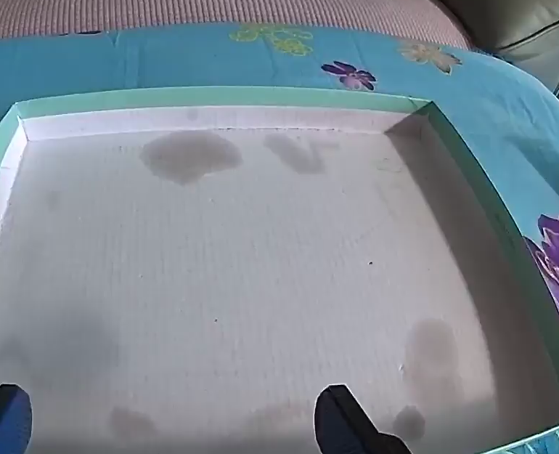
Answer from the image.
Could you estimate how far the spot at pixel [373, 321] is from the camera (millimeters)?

Estimated at 211 millimeters.

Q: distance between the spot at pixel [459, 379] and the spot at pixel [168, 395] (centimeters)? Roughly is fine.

Around 14 centimeters.

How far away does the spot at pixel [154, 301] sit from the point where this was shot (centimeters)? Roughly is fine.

It's about 20 centimeters away.

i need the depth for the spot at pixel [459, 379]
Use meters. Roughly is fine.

I'd estimate 0.20 meters.

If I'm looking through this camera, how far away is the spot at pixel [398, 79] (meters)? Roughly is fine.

0.39 meters or so.

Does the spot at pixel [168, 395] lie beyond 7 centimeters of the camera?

yes

